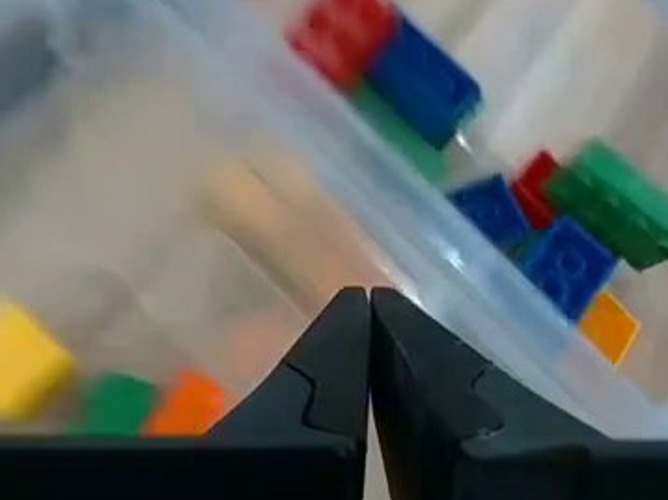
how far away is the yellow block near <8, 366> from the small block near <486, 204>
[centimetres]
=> 20.6 centimetres
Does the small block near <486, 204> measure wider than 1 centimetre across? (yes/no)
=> Yes
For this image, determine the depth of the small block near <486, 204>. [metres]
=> 0.280 metres from the camera.
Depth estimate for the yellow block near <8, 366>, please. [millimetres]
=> The camera is 200 millimetres from the yellow block near <8, 366>.
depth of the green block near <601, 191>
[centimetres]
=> Somewhere near 27.1 centimetres.
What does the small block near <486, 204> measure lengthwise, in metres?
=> It measures roughly 0.032 metres.
